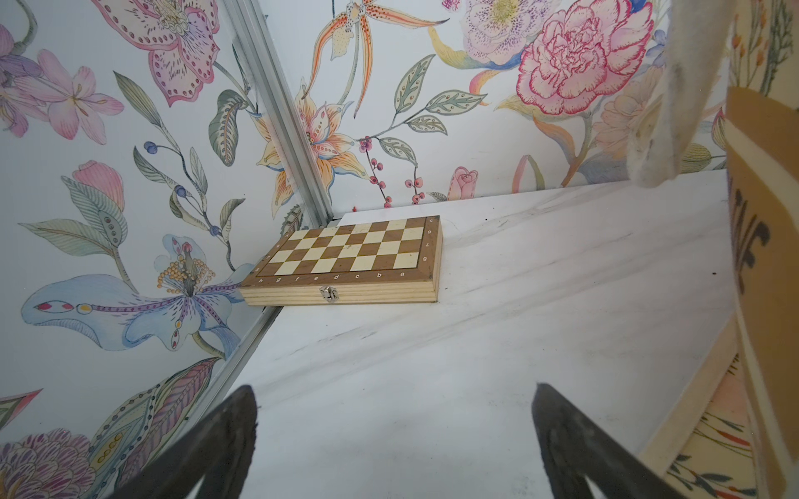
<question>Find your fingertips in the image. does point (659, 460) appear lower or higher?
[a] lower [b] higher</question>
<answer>[a]</answer>
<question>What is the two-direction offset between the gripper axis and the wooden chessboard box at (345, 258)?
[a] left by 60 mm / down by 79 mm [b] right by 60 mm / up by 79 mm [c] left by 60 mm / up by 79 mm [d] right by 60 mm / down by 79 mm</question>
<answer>[a]</answer>
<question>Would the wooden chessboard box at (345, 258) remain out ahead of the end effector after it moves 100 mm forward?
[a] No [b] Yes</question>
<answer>[b]</answer>
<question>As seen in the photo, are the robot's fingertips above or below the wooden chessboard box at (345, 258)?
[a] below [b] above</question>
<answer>[a]</answer>
